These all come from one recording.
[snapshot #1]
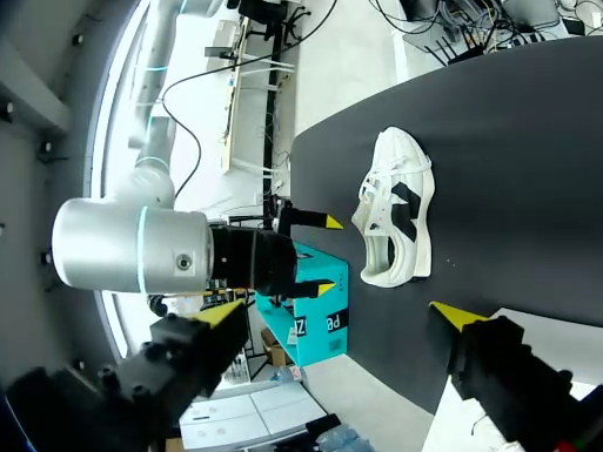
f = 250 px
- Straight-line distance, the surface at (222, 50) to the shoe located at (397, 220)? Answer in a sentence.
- Measured point to point, the surface at (222, 50) and the shoe located at (397, 220) are 336 cm apart.
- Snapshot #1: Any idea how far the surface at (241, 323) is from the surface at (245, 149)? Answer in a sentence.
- distance from the surface at (241, 323) to the surface at (245, 149) is roughly 348 cm
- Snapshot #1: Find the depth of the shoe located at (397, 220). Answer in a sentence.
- The camera sees the shoe located at (397, 220) at a depth of 38 cm.
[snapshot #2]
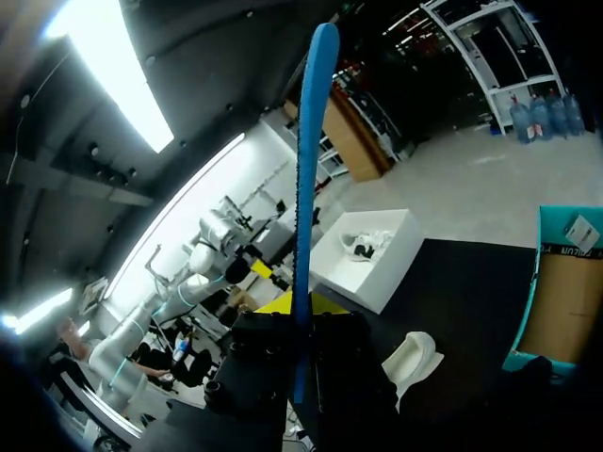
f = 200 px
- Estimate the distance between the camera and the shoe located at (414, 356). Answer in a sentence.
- The shoe located at (414, 356) lies at roughly 30 cm from the camera.
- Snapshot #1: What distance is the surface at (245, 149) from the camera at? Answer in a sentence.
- The image puts the surface at (245, 149) at a depth of 330 cm.
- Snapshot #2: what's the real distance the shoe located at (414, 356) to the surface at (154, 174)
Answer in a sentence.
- distance from the shoe located at (414, 356) to the surface at (154, 174) is roughly 532 cm
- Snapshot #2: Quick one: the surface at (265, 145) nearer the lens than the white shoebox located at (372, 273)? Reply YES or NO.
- NO
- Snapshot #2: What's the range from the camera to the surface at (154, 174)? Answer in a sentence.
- As far as I can tell, the surface at (154, 174) is 372 cm from the camera.
